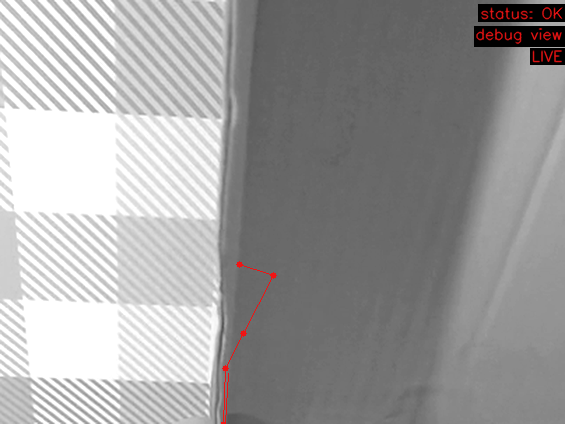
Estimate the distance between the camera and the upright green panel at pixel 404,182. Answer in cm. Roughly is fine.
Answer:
11 cm.
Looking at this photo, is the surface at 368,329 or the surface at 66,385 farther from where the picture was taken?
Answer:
The surface at 66,385.
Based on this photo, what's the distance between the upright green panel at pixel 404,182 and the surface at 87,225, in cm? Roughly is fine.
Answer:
40 cm.
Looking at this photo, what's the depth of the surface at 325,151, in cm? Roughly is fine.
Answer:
11 cm.
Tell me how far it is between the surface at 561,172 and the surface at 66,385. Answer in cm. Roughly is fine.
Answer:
51 cm.
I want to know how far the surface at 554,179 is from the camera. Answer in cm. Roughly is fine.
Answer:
11 cm.
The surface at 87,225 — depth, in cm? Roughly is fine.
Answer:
46 cm.
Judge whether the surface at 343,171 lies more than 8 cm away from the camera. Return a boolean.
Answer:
True
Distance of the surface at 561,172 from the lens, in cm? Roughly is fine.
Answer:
11 cm.
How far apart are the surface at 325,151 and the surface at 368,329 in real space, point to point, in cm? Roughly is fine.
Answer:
4 cm.
